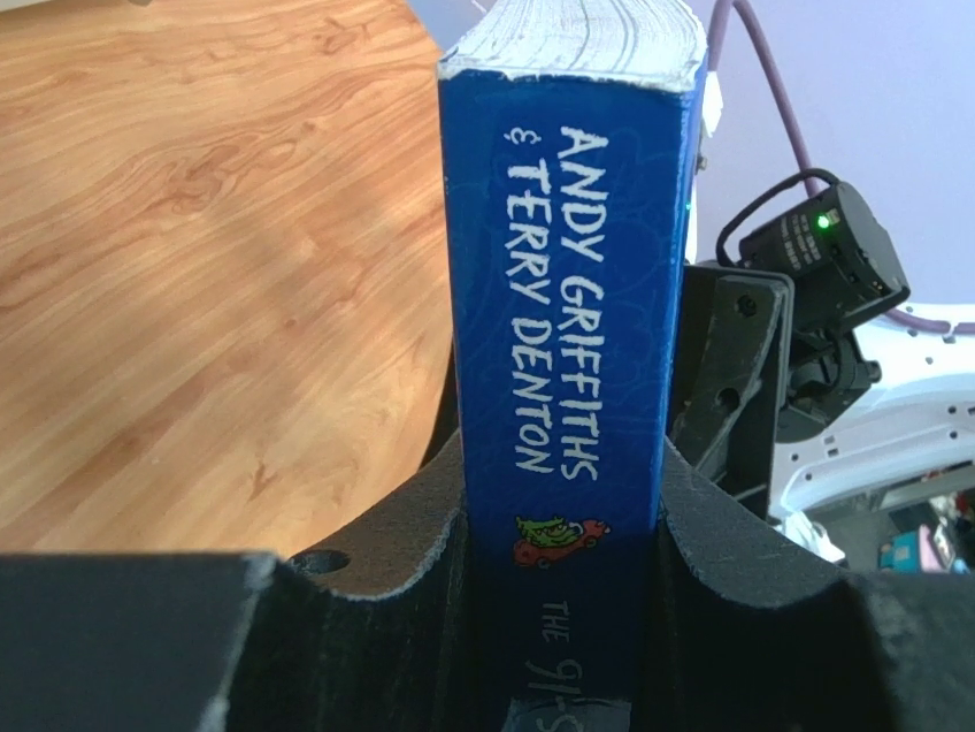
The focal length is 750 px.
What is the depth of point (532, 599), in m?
0.097
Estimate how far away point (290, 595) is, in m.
0.039
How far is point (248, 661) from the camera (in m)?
0.036
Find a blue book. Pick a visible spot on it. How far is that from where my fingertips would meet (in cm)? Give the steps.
Where the fingertips would meet: at (563, 420), depth ≈ 14.9 cm
Blue book: at (574, 71), depth ≈ 6.5 cm
Forward = object depth - fingertip depth = 6.5 - 14.9 = -8.4 cm
Right of the fingertips ≈ 0.1 cm
Down from the fingertips ≈ -4.1 cm
Distance = √(forward² + right² + down²) = √((-8.4)² + 0.1² + (-4.1)²) = 9.3 cm
